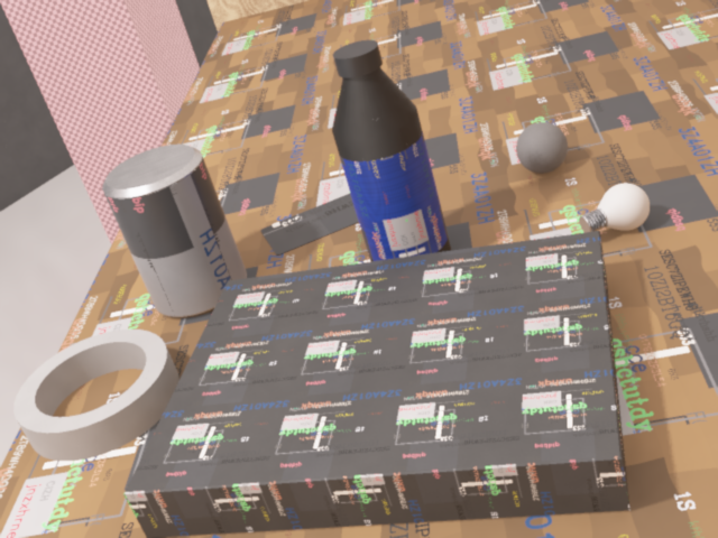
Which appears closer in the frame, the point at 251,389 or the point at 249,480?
the point at 249,480

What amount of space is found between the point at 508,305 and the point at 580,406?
0.328 ft

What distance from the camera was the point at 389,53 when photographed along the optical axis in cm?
108.3

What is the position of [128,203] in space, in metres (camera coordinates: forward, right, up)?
(0.647, -0.157, 0.045)

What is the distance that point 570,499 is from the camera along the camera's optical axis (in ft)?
1.46

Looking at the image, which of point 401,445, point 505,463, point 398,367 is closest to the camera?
point 505,463

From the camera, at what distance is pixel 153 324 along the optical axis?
0.70 metres

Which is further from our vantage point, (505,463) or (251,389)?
(251,389)

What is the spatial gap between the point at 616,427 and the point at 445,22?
0.77 metres

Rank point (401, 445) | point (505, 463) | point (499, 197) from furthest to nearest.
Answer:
point (499, 197) > point (401, 445) > point (505, 463)

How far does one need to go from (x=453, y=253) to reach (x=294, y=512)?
0.21 meters

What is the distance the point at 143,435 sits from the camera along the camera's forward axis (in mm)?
592

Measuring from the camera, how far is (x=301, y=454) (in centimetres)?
48.5

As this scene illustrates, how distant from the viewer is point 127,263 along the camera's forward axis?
0.80m

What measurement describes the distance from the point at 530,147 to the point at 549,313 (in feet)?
0.74

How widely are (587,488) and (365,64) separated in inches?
11.66

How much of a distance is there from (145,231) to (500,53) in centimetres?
49.1

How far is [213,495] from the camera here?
48.5cm

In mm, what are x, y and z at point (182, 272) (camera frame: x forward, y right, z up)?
(674, -126, -3)

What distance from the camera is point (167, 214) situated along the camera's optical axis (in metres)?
0.65

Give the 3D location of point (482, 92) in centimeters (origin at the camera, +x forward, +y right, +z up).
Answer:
(91.6, 12.0, 17.1)

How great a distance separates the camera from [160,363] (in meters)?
0.61

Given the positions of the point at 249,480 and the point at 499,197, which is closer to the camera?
the point at 249,480
